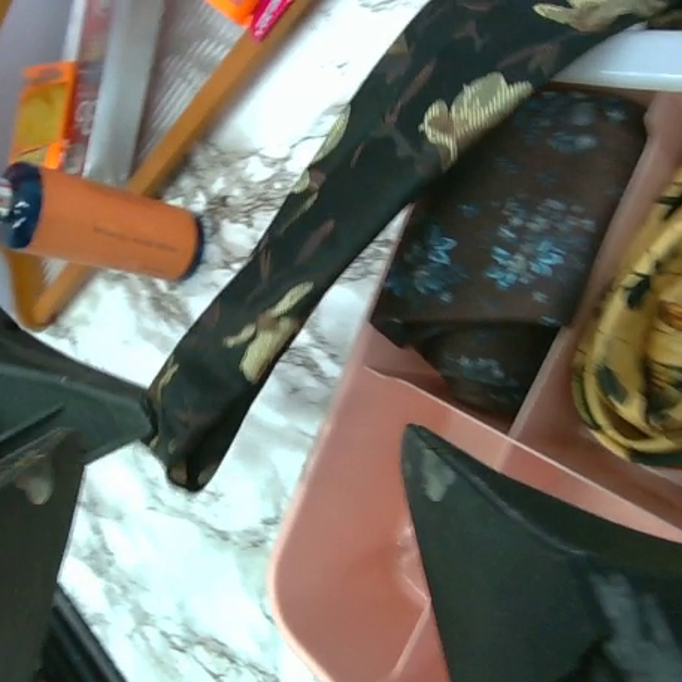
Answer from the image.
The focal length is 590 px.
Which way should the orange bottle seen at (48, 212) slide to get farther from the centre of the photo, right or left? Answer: left
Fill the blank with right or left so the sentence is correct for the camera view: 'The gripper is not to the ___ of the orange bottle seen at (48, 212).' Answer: left
